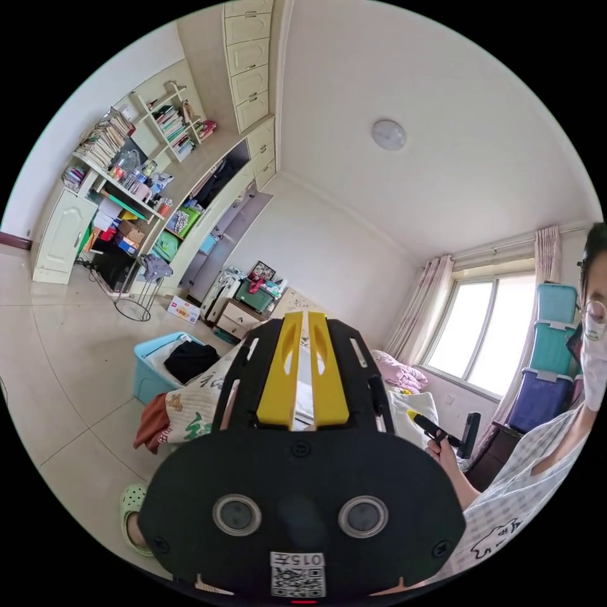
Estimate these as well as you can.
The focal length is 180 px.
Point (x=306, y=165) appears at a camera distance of 8.1 ft.
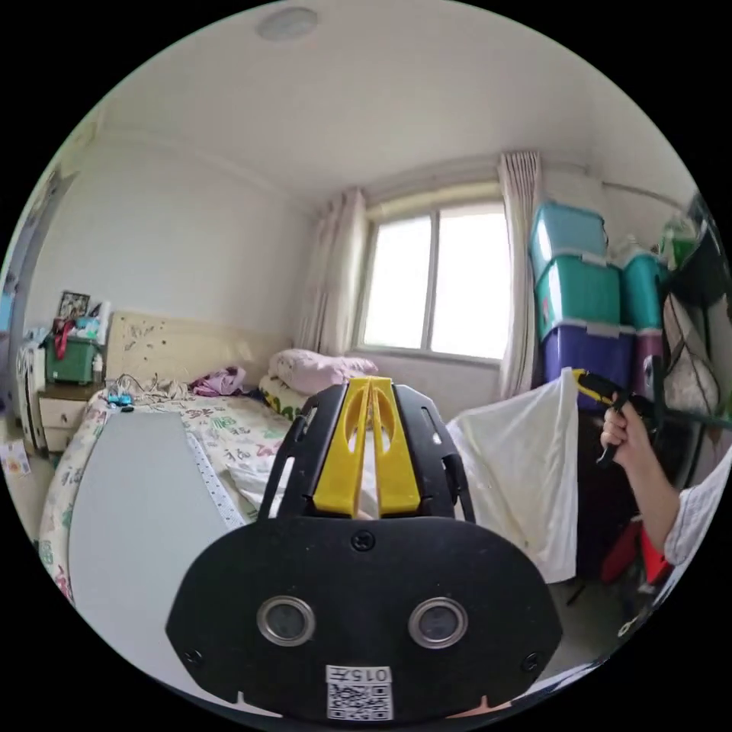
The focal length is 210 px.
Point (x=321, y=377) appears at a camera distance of 4.4 ft.
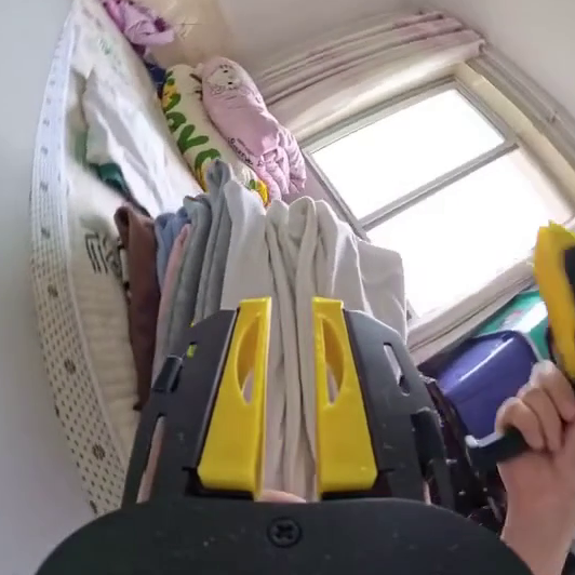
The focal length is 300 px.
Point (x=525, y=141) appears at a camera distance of 5.8 ft.
